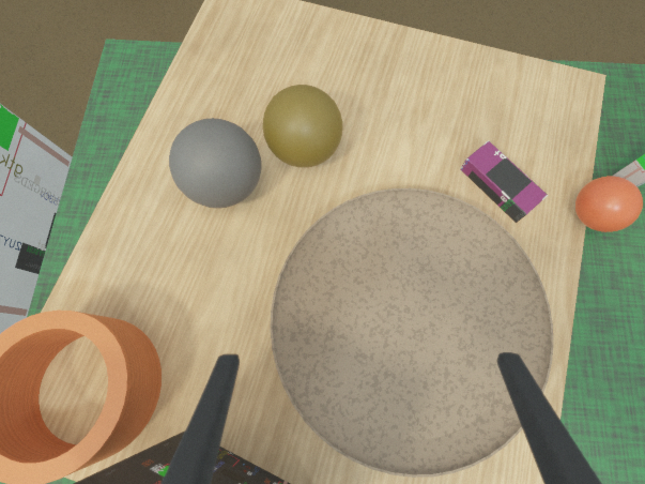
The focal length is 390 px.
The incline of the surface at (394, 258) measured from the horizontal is 0 degrees.
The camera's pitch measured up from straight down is 17 degrees.
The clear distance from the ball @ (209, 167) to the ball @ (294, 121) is 0.008 m.
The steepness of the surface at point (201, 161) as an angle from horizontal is 24 degrees.
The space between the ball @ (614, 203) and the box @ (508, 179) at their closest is 0.023 m.
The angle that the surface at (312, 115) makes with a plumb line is 66 degrees.
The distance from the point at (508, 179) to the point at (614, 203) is 0.074 m.
